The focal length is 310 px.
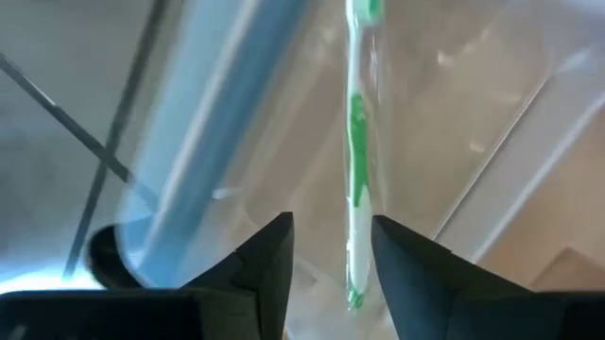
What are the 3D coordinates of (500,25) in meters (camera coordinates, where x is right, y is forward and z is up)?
(0.094, 0.146, 0.071)

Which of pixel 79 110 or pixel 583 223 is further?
pixel 79 110

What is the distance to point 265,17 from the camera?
0.575 ft

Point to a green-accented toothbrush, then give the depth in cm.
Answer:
(357, 161), 18.1 cm

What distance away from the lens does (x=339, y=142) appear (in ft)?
0.60

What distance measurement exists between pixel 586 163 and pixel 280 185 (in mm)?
161

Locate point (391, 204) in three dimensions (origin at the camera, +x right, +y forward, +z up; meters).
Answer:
(0.050, 0.177, -0.018)

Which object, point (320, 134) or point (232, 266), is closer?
point (232, 266)

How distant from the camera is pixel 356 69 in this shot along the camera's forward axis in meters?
0.18

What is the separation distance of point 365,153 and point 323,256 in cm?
7.1

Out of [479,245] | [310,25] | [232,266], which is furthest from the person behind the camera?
[310,25]

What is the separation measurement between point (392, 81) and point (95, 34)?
5.952ft

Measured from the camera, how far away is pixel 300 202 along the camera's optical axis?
199 mm

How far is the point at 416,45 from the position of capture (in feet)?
0.53

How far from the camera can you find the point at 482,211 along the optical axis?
16.0 centimetres

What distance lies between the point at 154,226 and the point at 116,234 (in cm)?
4.5

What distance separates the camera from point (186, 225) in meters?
0.23

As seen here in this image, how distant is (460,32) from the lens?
153mm
